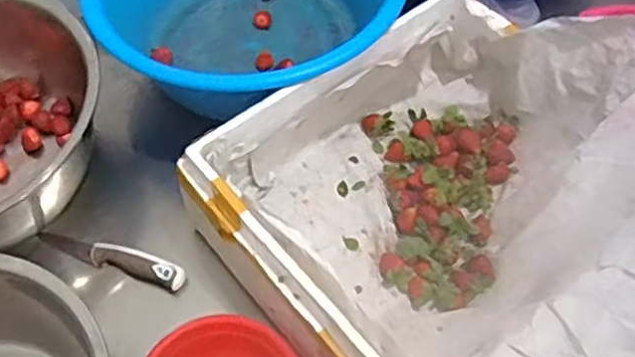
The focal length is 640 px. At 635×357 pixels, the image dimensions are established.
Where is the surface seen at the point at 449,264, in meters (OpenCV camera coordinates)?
(0.138, 0.090, 0.696)

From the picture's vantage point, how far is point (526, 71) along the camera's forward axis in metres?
0.743

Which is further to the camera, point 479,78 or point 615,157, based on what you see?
point 479,78

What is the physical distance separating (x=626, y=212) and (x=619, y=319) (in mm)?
157

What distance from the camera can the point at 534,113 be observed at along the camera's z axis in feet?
2.549

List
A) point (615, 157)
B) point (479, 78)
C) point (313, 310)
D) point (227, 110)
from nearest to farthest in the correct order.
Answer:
point (313, 310)
point (615, 157)
point (227, 110)
point (479, 78)

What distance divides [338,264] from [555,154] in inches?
11.52

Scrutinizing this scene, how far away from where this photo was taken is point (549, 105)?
0.762 metres

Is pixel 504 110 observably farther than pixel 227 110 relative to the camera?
Yes

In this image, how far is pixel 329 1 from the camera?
0.910m

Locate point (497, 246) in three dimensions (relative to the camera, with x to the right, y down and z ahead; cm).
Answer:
(19.3, 7.3, 71.6)

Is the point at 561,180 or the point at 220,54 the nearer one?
the point at 561,180

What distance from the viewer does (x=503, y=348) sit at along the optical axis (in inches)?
20.58

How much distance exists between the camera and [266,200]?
29.25 inches

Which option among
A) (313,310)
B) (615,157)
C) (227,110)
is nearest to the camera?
(313,310)

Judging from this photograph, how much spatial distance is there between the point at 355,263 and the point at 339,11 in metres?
0.385

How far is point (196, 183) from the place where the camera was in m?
0.638

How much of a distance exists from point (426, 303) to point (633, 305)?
0.675 ft

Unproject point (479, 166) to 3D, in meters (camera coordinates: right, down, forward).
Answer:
(0.184, -0.014, 0.751)

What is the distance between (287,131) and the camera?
2.331 ft

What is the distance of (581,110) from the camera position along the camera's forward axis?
0.739m

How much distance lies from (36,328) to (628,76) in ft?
2.197

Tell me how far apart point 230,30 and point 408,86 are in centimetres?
27.2
